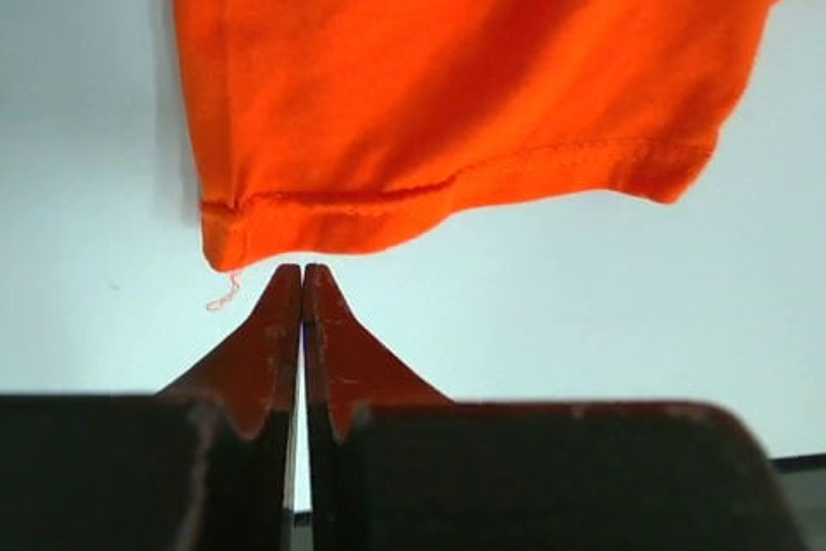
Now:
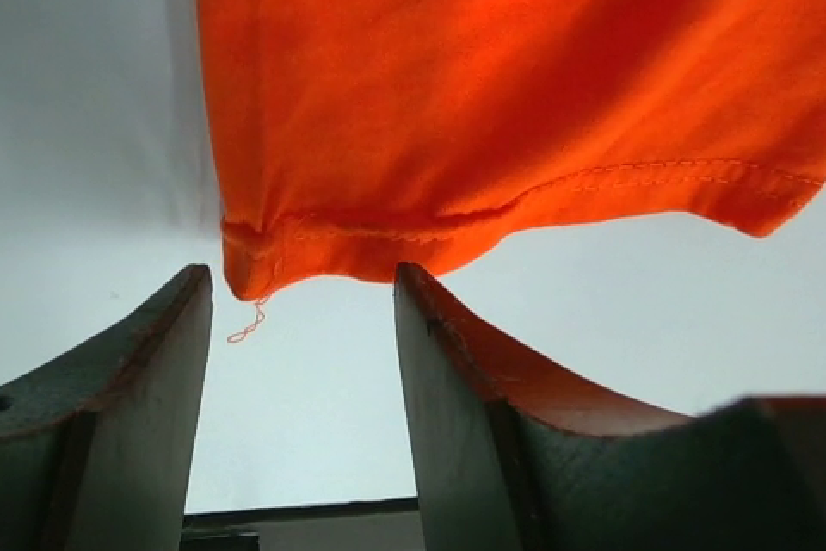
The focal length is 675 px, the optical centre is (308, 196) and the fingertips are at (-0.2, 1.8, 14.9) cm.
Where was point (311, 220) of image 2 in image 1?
[277, 200]
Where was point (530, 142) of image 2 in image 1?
[459, 125]
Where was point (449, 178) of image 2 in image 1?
[393, 158]
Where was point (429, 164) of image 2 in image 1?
[375, 147]
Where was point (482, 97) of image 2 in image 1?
[415, 87]
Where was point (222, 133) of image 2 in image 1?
[198, 121]
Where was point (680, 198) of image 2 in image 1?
[600, 177]
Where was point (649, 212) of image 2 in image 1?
[575, 191]
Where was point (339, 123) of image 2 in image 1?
[296, 112]
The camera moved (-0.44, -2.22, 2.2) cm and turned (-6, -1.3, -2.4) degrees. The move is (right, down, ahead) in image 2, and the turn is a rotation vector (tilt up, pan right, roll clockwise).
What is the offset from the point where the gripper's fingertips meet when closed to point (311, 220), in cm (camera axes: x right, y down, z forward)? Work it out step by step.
Same point in image 1: (277, 200)
Lens distortion: small
Corrected for the turn = (277, 200) rotated by (6, 1.3, 2.4) degrees = (294, 128)
Shift in y = 128 - 220 = -92 px
Pixels from centre = 128 - 196 = -68 px
Depth = (focal length * move down - pixels from centre * move ahead) / shift = (675 * (-2.22) - (-68) * 2.2) / (-92) = (-1498.5 - (-149.6)) / (-92) = -1348.9 / (-92) = 14.7 cm
Right of the camera = (x - centre x) * depth / focal length = (311 - 308) * 14.7 / 675 = 0.1 cm
Down from the camera = (y - centre y) * depth / focal length = (220 - 196) * 14.7 / 675 = 0.5 cm
From the fingertips = (right, down, depth) - fingertips = (0.1, 0.5, 14.7) - (-0.2, 1.8, 14.9) = (0.3, -1.3, -0.2) cm
Between the fingers? maybe
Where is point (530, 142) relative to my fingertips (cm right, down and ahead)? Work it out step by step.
Same point in image 1: (459, 125)
Lens distortion: small
Corrected for the turn = (459, 125) rotated by (6, 1.3, 2.4) degrees = (482, 59)
Shift in y = 59 - 142 = -83 px
Pixels from centre = 59 - 196 = -137 px
Depth = (focal length * move down - pixels from centre * move ahead) / shift = (675 * (-2.22) - (-137) * 2.2) / (-83) = (-1498.5 - (-301.4)) / (-83) = -1197.1 / (-83) = 14.4 cm
Right of the camera = (x - centre x) * depth / focal length = (530 - 308) * 14.4 / 675 = 4.7 cm
Down from the camera = (y - centre y) * depth / focal length = (142 - 196) * 14.4 / 675 = -1.2 cm
From the fingertips = (right, down, depth) - fingertips = (4.7, -1.2, 14.4) - (-0.2, 1.8, 14.9) = (4.9, -3.0, -0.5) cm
Between the fingers? no
